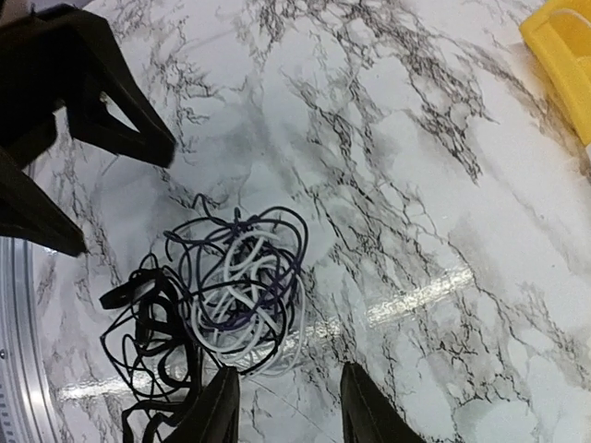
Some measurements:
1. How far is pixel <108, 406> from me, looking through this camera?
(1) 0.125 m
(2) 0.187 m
2
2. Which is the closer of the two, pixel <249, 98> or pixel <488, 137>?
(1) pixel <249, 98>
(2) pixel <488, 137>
2
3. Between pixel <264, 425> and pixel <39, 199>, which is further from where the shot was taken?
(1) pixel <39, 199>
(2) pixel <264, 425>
2
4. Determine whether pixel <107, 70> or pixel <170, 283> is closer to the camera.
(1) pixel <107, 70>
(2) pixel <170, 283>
1
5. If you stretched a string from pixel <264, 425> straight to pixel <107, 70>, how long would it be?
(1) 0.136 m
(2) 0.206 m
2
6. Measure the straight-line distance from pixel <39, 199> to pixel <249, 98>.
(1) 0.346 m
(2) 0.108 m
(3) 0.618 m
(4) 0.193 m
4
